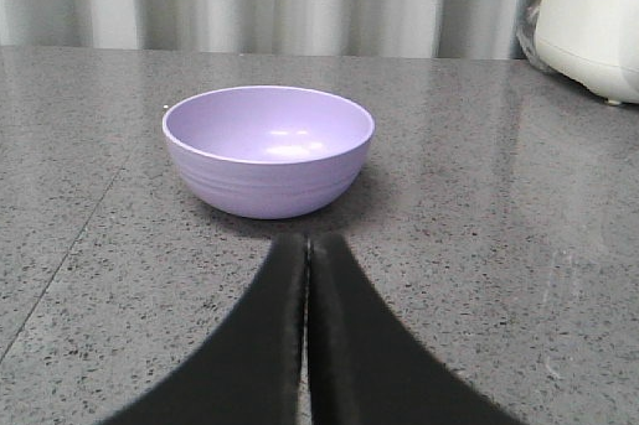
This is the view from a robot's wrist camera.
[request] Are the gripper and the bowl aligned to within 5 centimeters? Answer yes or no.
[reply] no
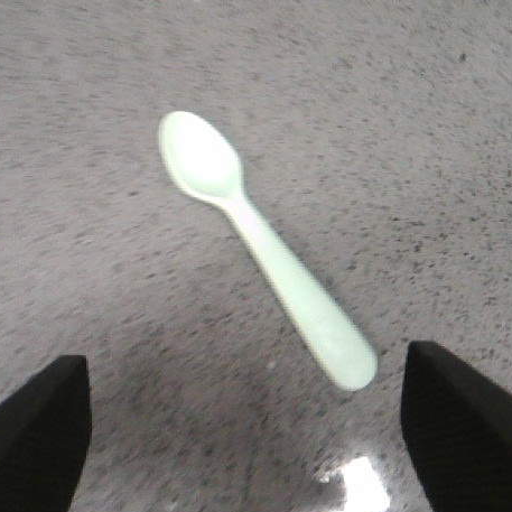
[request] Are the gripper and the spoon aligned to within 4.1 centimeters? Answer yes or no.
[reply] yes
